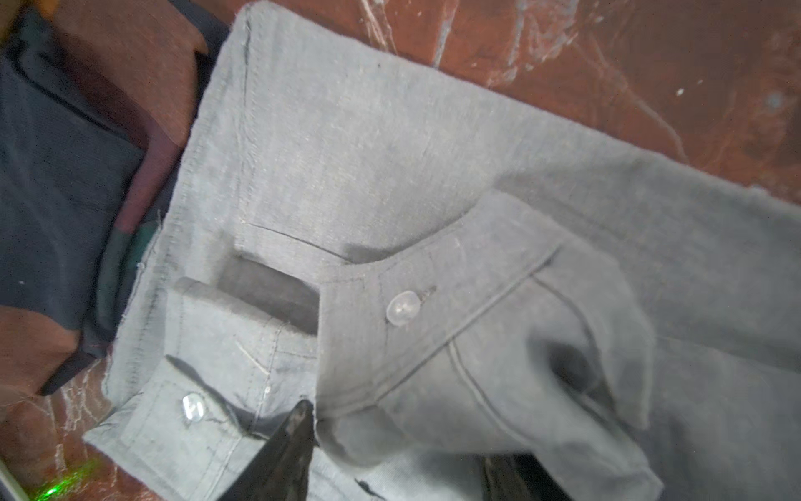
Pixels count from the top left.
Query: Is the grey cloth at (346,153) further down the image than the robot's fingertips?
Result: No.
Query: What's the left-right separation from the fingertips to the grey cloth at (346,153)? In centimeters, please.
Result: Left 1.8 centimeters.
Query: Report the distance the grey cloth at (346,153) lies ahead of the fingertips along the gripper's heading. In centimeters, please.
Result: Around 7.1 centimeters.
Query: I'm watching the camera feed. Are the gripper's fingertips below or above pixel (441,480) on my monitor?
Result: Above.
